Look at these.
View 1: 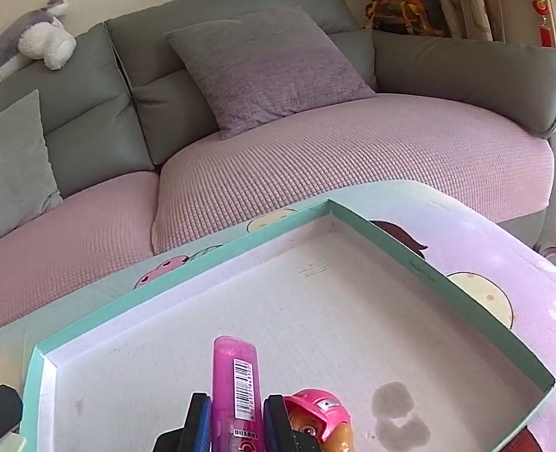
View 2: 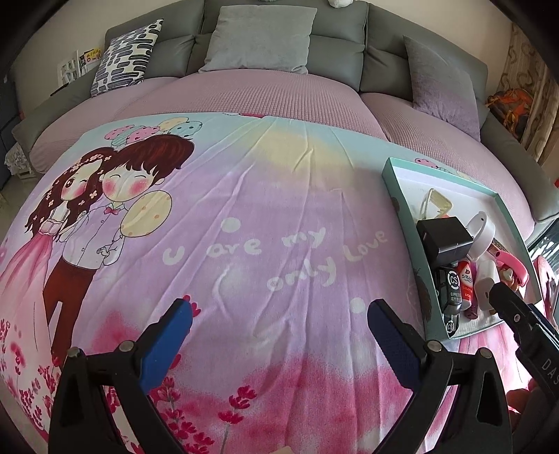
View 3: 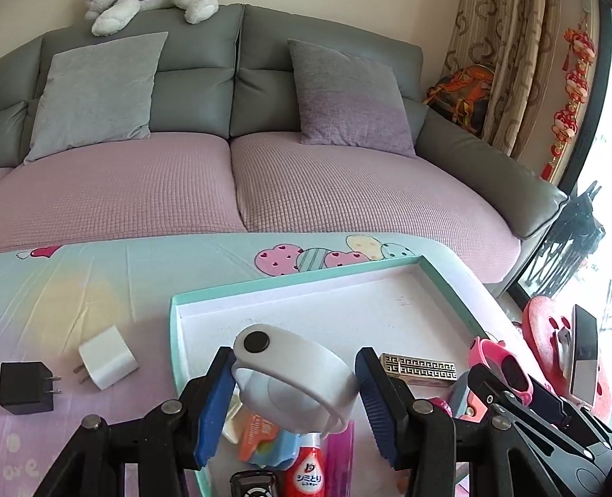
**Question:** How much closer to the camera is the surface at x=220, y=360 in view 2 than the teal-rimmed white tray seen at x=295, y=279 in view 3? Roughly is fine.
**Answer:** 0.14 m

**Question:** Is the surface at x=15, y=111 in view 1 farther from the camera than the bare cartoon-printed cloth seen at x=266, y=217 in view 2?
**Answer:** yes

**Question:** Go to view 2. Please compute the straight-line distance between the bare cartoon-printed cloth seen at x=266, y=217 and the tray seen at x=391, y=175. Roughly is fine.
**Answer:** 0.16 m

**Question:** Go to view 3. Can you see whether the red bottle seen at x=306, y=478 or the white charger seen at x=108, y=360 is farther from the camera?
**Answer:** the white charger

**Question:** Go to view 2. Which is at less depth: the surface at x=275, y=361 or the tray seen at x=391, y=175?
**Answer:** the surface at x=275, y=361

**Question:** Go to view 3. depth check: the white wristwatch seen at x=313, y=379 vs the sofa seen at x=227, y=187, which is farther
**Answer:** the sofa

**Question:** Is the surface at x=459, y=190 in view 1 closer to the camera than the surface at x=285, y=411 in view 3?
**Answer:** no

